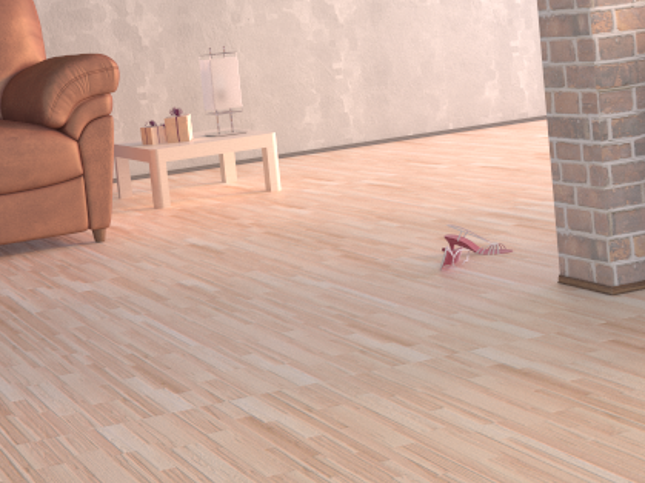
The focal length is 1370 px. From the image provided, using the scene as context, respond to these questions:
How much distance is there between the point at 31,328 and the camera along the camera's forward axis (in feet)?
11.2

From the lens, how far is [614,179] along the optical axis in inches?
127

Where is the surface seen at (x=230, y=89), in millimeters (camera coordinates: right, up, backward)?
(-384, 632, -5667)

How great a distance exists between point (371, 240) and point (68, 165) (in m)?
1.09

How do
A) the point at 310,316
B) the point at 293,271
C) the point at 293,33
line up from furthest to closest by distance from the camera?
1. the point at 293,33
2. the point at 293,271
3. the point at 310,316

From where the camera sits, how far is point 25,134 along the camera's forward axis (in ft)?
14.8

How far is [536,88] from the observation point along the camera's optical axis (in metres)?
7.46

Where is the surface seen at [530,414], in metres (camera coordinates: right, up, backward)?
(0.35, -0.29, -2.41)

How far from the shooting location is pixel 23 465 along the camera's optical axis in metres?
2.35

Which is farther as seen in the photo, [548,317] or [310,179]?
[310,179]

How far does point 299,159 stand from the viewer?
6717 millimetres

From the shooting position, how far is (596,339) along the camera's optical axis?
2.87m

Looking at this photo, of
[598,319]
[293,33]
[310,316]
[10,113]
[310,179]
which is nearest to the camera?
[598,319]

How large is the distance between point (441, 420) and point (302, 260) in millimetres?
1644

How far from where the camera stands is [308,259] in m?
4.03

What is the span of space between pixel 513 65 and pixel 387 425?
521 centimetres

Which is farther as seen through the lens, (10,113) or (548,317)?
(10,113)

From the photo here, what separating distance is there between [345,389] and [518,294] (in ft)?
2.69

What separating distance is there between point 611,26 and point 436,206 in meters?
1.70

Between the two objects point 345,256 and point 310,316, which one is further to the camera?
point 345,256

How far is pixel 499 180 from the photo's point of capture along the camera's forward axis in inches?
209

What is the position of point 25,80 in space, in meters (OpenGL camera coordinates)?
(-1.08, 0.58, -4.87)

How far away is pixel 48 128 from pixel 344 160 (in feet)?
7.03
